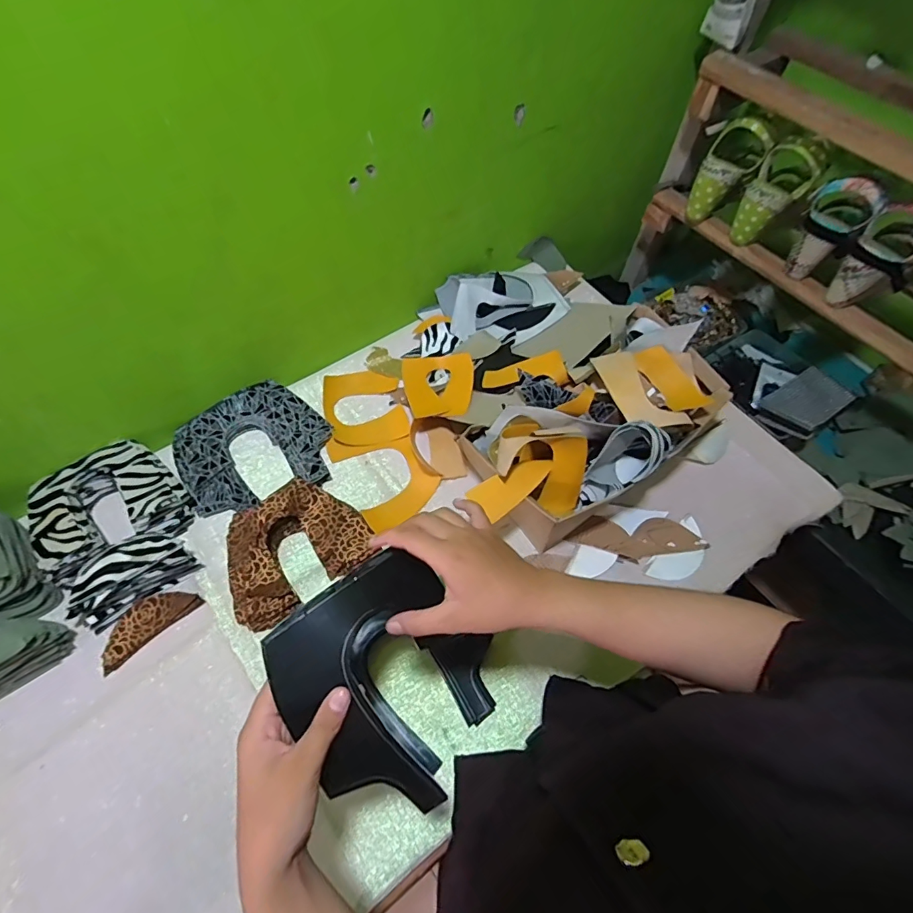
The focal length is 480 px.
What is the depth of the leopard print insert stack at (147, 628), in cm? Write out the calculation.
Edge pixels: (102, 671), (200, 597)
True span across the view ≈ 14.2 cm
Span in the image = √((200 - 102)² + (671 - 597)²) = 123 px
Depth = focal length · true span / span in the image = 480 · 14.2 / 123 = 55.4 cm
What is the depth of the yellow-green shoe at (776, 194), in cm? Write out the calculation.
Edge pixels: (730, 239), (825, 144)
True span across the view ≈ 20.3 cm
Span in the image = √((825 - 730)² + (239 - 144)²) = 134 px
Depth = focal length · true span / span in the image = 480 · 20.3 / 134 = 72.7 cm
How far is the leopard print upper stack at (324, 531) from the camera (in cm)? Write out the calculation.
Edge pixels: (233, 611), (362, 516)
True span across the view ≈ 19.6 cm
Span in the image = √((362 - 233)² + (611 - 516)²) = 160 px
Depth = focal length · true span / span in the image = 480 · 19.6 / 160 = 58.8 cm
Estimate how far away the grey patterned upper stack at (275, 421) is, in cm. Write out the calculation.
Edge pixels: (177, 472), (326, 421)
True span across the view ≈ 21.6 cm
Span in the image = √((326 - 177)² + (472 - 421)²) = 157 px
Depth = focal length · true span / span in the image = 480 · 21.6 / 157 = 66.0 cm
